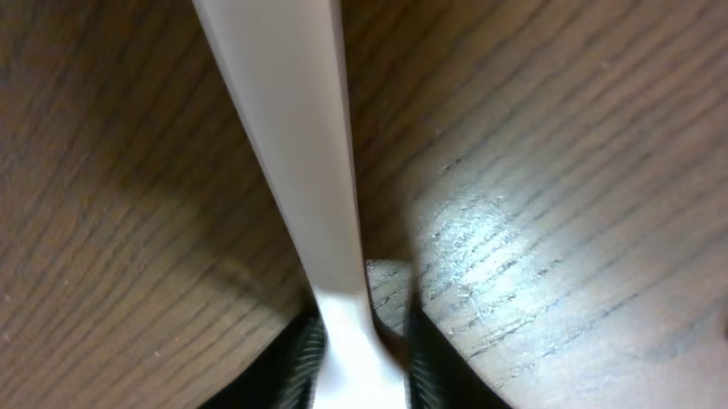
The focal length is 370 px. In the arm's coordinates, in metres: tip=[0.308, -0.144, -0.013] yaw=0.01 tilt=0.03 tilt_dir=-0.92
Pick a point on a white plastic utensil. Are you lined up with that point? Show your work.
White plastic utensil: pixel (274, 38)
Going straight down, the gripper lands at: (359, 333)
Gap right in the picture: about -0.014 m
Gap up in the picture: about 0.071 m
Picture right, in the arm's axes = (cos(yaw), sin(yaw)) = (cos(0.01), sin(0.01)) = (1.000, 0.010)
Picture up, in the arm's axes = (-sin(yaw), cos(yaw)) = (-0.010, 1.000)
Move = gap right * picture right + gap up * picture up = -0.014 * (1.000, 0.010) + 0.071 * (-0.010, 1.000) = (-0.015, 0.071) m
New position = tip + move = (0.308, -0.144) + (-0.015, 0.071) = (0.293, -0.073) m
Distance to move = sqrt((-0.015)^2 + 0.071^2) = 0.073 m
Lined up (within 0.02 m)? 0.073 >= 0.02, so no
